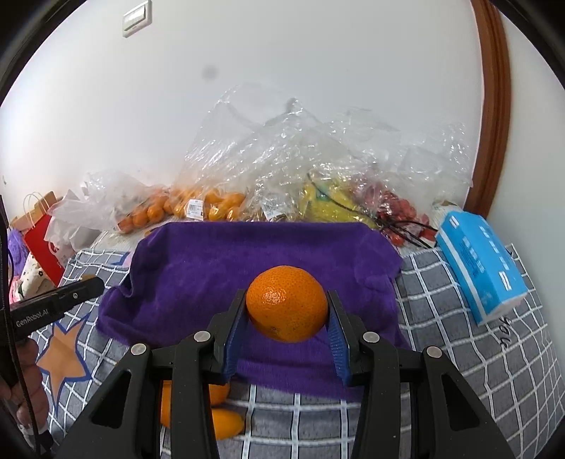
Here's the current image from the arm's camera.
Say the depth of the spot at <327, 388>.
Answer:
The depth is 15.2 centimetres.
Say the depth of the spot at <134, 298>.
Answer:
The depth is 23.8 centimetres.
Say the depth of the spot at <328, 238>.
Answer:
The depth is 30.2 centimetres.
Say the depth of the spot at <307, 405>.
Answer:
The depth is 15.4 centimetres.
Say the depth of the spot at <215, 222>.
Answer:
The depth is 32.9 centimetres.
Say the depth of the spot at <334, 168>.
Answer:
The depth is 31.4 centimetres.
